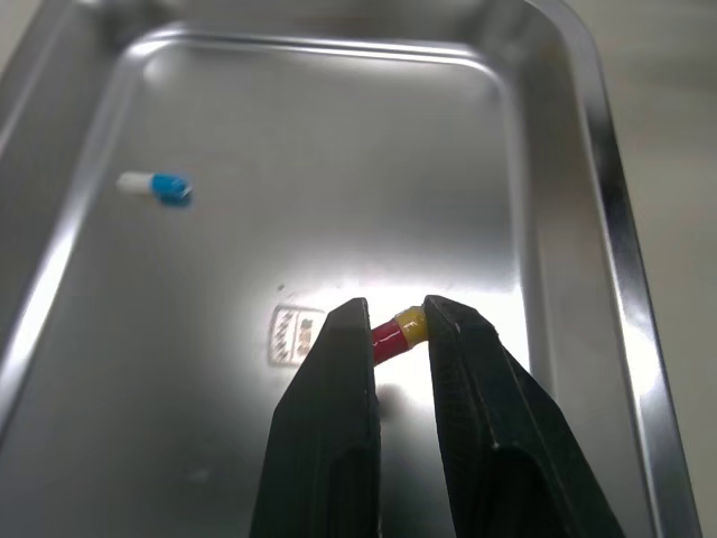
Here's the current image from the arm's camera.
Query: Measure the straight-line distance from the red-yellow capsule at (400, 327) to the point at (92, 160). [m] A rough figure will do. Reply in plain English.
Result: That's roughly 0.14 metres.
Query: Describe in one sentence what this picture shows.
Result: A dark two-fingered gripper works over a shiny metal tray, holding one small two-coloured capsule while another lies in the tray.
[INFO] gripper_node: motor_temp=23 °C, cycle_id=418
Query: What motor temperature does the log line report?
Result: 23 °C
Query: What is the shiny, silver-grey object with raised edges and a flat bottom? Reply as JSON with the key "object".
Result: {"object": "metal tray"}
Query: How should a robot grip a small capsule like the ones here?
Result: Gently, to avoid crushing it.
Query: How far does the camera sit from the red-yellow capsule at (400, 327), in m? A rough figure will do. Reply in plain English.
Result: It's roughly 0.10 metres from the lens.
